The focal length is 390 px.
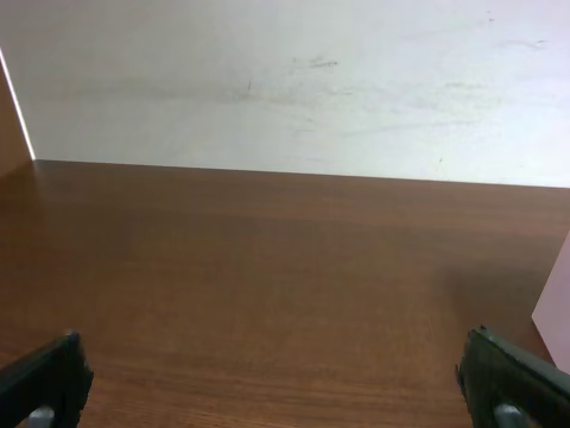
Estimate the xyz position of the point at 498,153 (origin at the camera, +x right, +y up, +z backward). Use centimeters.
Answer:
(31.6, 8.9, -57.5)

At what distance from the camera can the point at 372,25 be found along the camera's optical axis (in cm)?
51.4

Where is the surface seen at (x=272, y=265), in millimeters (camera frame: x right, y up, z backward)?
(-14, -56, -415)

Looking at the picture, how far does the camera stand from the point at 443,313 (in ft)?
1.16

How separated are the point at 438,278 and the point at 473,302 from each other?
0.133ft

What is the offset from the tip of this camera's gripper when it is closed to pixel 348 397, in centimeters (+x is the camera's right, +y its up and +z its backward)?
(4.9, -9.9, -18.4)

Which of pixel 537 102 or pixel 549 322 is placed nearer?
pixel 549 322

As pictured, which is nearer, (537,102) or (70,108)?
(537,102)

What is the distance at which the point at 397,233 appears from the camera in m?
0.47

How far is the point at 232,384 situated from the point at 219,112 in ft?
1.40

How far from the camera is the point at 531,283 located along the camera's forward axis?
1.290 ft

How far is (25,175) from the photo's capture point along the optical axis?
0.62 metres

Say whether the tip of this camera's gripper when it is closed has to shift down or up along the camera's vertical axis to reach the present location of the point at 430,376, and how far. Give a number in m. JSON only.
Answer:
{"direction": "down", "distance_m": 0.090}

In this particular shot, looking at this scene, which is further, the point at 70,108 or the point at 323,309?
the point at 70,108

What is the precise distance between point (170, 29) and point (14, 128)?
32.9cm

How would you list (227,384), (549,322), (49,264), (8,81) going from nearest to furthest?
1. (227,384)
2. (549,322)
3. (49,264)
4. (8,81)

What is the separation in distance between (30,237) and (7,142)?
0.879 ft

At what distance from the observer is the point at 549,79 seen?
517 mm

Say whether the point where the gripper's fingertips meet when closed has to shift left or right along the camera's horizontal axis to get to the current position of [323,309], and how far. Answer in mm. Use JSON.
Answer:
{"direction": "right", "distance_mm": 38}

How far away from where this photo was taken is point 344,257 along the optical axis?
430 mm

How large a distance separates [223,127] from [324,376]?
0.43m

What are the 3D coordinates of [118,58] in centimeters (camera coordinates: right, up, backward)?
(-25.3, 23.5, -57.8)

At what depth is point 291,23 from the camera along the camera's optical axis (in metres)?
0.53

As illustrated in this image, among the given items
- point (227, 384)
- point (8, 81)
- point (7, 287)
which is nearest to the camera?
point (227, 384)

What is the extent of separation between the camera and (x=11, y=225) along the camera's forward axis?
1.587 feet

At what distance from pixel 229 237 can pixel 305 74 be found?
0.865 ft

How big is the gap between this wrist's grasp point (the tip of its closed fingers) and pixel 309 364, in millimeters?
226
